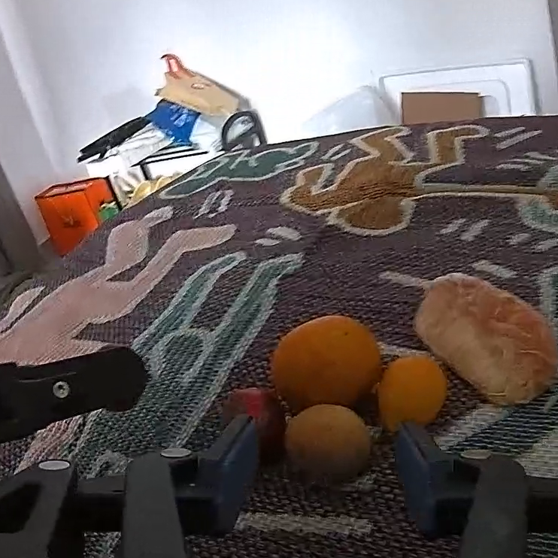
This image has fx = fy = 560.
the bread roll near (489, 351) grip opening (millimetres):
36
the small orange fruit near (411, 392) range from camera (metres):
0.18
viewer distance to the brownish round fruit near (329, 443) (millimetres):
168
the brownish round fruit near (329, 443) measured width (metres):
0.03
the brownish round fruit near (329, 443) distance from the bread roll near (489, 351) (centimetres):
7
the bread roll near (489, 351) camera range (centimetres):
19
